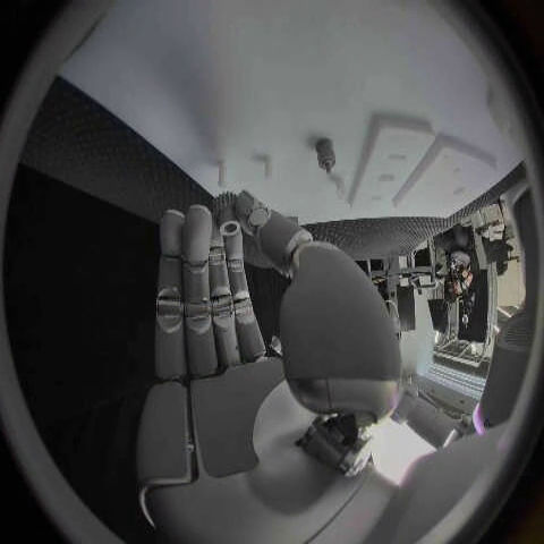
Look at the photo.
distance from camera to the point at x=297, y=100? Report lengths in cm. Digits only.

7.1

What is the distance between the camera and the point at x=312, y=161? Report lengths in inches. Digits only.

4.8

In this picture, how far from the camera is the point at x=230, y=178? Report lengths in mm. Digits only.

144

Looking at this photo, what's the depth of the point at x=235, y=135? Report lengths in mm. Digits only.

97

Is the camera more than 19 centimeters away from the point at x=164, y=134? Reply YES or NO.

NO.

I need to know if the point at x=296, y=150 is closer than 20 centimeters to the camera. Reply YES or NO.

YES.

